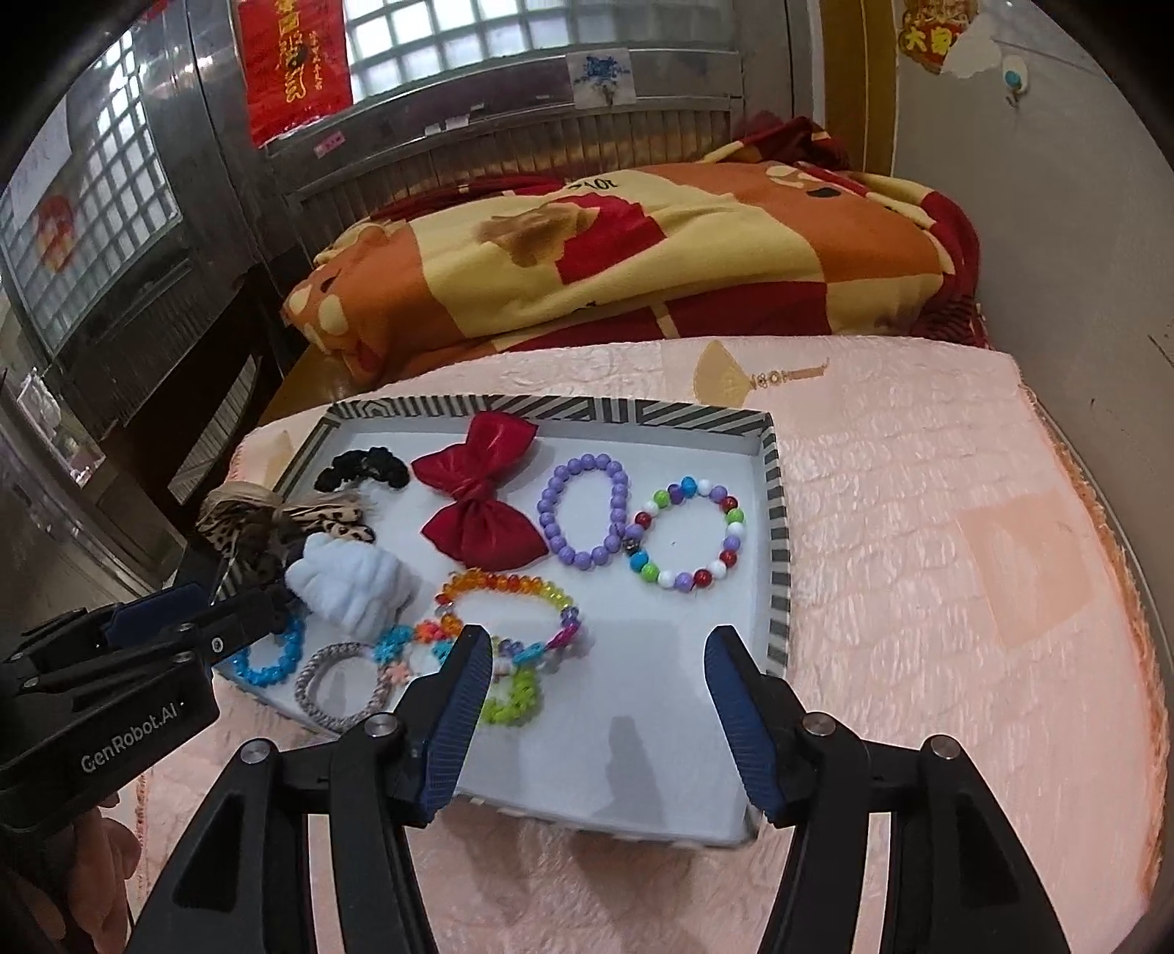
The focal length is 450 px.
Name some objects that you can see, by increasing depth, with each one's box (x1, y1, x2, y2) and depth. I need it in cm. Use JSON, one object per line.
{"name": "white shallow box", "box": [277, 396, 790, 845], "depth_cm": 18.7}
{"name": "multicolored bead bracelet", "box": [433, 569, 581, 725], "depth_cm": 20.3}
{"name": "multicolored bead bracelet", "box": [294, 626, 414, 735], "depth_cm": 21.5}
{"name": "gray braided hair tie", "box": [294, 641, 393, 735], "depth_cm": 22.0}
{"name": "multicolored bead bracelet", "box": [228, 615, 305, 688], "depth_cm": 22.7}
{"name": "leopard print bow", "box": [196, 481, 375, 584], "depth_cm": 23.1}
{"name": "multicolored bead bracelet", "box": [624, 476, 745, 593], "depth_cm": 23.3}
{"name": "red bow", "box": [412, 411, 547, 572], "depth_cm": 24.4}
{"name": "multicolored bead bracelet", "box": [537, 454, 629, 570], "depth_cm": 26.0}
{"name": "orange yellow blanket", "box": [284, 120, 978, 385], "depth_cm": 26.5}
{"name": "black scrunchie", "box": [314, 447, 410, 492], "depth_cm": 28.3}

